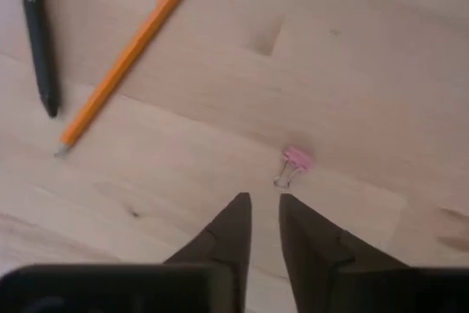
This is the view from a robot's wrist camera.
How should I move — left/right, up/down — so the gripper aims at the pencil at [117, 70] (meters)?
left by 0.081, up by 0.044

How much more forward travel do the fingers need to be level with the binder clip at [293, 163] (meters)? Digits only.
0.050

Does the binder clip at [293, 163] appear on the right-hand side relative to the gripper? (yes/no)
yes

